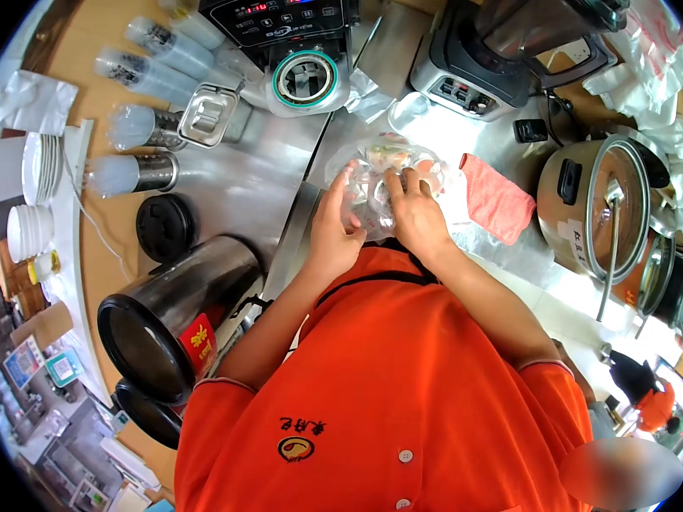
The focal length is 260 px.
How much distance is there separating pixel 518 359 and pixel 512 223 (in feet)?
1.487

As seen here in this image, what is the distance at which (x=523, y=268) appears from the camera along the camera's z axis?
2.172ft

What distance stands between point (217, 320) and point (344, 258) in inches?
11.85

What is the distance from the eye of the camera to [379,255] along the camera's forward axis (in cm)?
50.3

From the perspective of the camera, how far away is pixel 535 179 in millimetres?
576

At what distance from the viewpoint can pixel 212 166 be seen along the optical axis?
0.769 m

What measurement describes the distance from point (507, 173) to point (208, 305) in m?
0.789

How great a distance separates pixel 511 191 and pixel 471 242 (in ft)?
0.604

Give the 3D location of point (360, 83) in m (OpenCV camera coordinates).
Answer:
(0.042, -0.415, 0.533)

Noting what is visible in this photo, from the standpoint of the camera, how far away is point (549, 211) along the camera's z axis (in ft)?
1.669

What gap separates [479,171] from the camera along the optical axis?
58.5cm

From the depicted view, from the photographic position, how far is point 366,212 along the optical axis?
504 millimetres

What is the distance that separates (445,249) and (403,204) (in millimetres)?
96

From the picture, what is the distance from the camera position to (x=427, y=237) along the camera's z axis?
38.9 cm

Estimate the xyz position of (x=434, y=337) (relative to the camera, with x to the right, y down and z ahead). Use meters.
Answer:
(0.120, 0.107, 0.316)

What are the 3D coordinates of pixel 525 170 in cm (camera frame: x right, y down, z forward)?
(51.4, -23.8, 57.7)

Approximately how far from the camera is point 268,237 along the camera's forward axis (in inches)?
26.82
